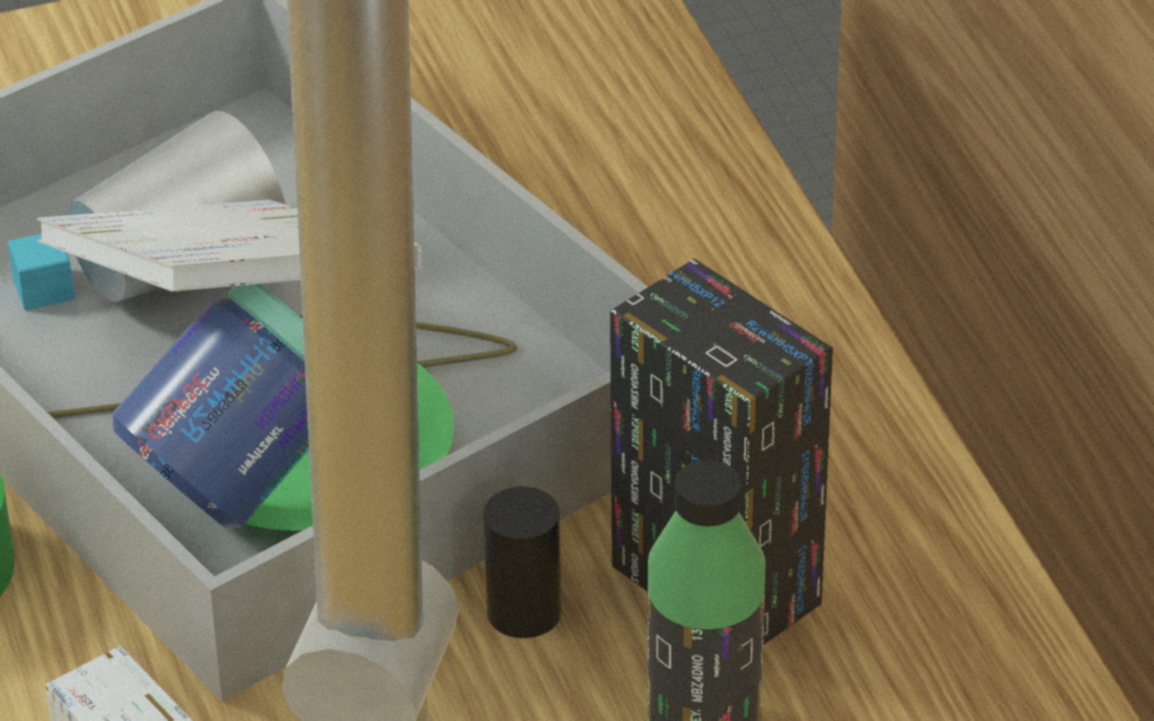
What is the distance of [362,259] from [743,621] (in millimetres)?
320

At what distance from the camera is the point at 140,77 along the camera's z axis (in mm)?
2140

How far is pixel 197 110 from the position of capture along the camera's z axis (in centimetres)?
218.2

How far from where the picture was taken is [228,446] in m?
1.84

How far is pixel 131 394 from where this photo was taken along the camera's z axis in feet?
6.13

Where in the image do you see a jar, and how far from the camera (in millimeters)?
[224, 406], 1838 millimeters

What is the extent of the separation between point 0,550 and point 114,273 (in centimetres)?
20.1

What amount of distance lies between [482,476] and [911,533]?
0.22 m

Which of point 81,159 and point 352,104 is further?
point 81,159

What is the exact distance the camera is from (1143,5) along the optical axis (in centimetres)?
203.6

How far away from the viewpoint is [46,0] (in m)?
3.47

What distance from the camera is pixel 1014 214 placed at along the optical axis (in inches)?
90.04

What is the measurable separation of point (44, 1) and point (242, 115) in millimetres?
1328

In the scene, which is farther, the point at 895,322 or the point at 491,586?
the point at 895,322

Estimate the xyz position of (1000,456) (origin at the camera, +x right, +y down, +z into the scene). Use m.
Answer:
(0.268, 0.061, 2.406)

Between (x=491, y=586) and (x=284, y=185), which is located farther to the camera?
(x=284, y=185)

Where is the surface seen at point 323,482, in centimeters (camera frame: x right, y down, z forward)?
(-10.7, 5.1, 160.0)

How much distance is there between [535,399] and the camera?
6.552 ft

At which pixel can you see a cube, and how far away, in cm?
(40,272), 204.3 cm
